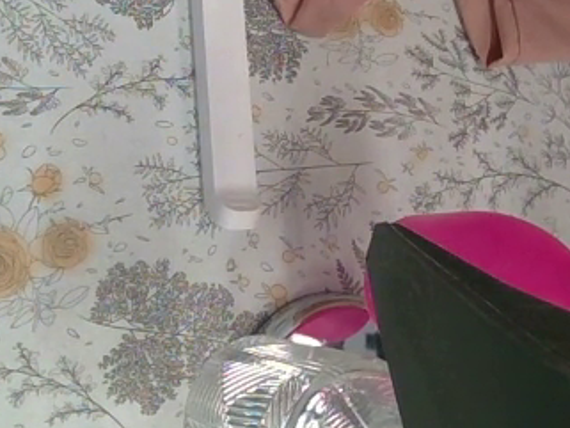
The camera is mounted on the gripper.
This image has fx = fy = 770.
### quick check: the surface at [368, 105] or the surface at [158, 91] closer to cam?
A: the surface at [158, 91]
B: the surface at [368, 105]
A

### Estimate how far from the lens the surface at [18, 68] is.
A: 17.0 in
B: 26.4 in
A

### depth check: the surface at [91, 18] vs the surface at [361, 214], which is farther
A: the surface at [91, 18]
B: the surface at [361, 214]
B

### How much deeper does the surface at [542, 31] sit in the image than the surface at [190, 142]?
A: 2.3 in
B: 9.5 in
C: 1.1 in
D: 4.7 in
D

